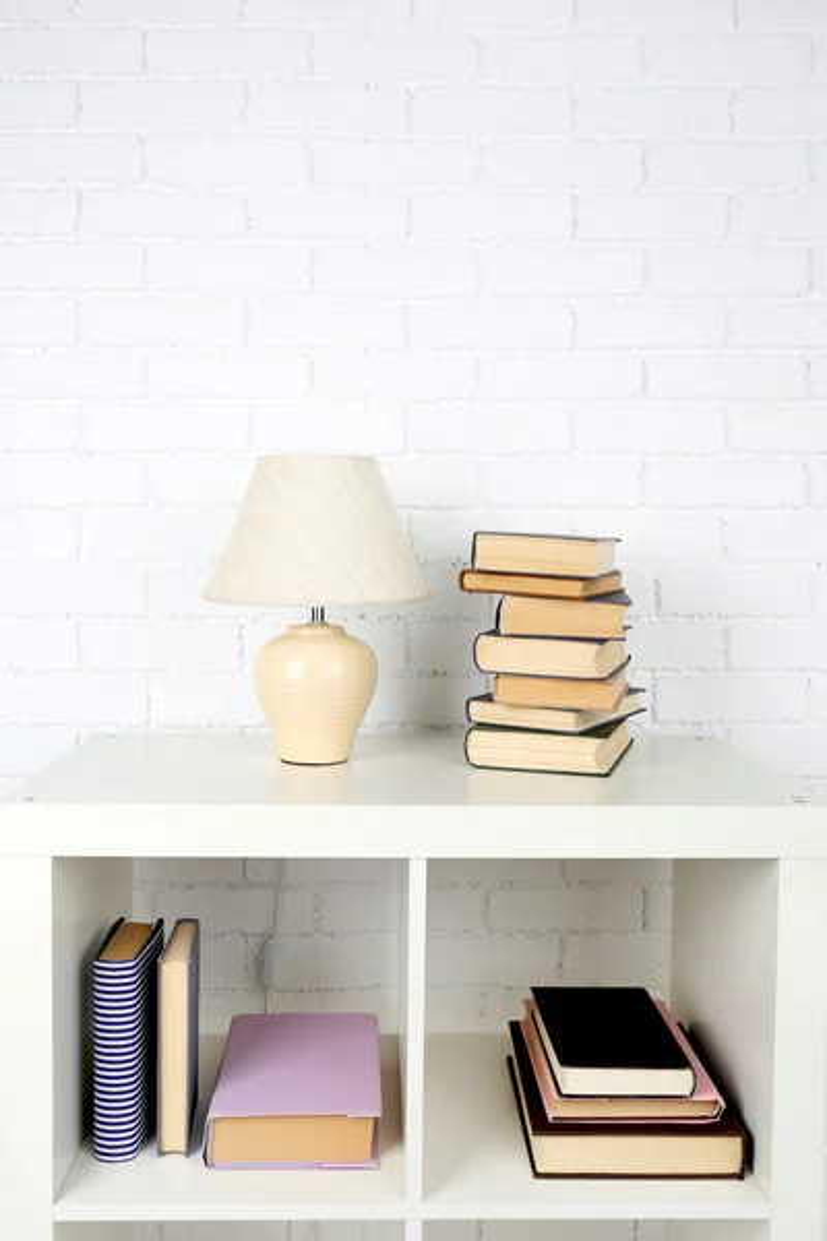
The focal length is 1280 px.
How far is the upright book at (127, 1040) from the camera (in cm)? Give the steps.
Edges: (129, 921), (118, 1163)
Real size ≈ 27.9 cm
Size in pixels = √((129 - 118)² + (1163 - 921)²) = 242 px
Depth = focal length × real size / size in pixels = 1280 × 27.9 / 242 = 147.6 cm
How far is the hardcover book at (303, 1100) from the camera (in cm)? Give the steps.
Edges: (212, 1093), (382, 1092)
Real size ≈ 19.6 cm
Size in pixels = √((382 - 212)² + (1093 - 1092)²) = 170 px
Depth = focal length × real size / size in pixels = 1280 × 19.6 / 170 = 147.6 cm
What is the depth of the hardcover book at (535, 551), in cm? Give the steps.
Edges: (472, 551), (617, 559)
Real size ≈ 17.7 cm
Size in pixels = √((617 - 472)² + (559 - 551)²) = 145 px
Depth = focal length × real size / size in pixels = 1280 × 17.7 / 145 = 156.2 cm
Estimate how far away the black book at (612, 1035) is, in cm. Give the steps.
Edges: (532, 989), (691, 1093)
Real size ≈ 22.9 cm
Size in pixels = √((691 - 532)² + (1093 - 989)²) = 190 px
Depth = focal length × real size / size in pixels = 1280 × 22.9 / 190 = 154.3 cm
